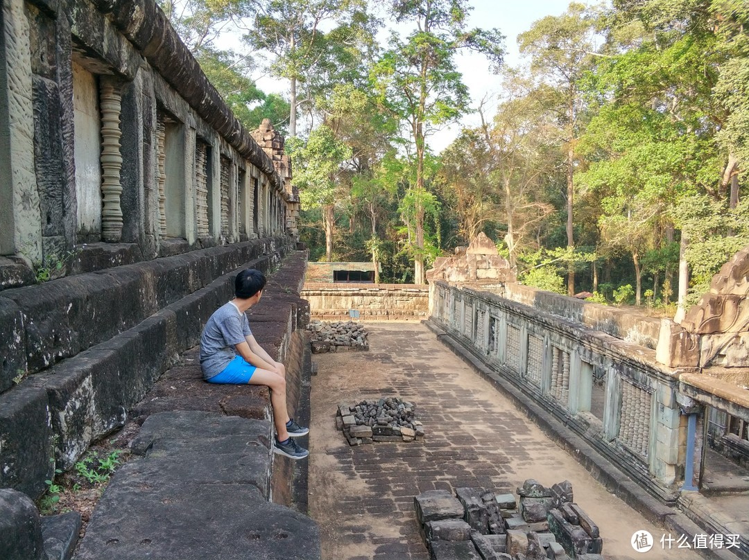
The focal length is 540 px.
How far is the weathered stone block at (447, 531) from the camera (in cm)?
455.1
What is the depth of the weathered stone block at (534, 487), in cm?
529.7
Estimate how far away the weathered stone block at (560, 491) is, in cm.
518.8
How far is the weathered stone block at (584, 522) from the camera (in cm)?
463.3
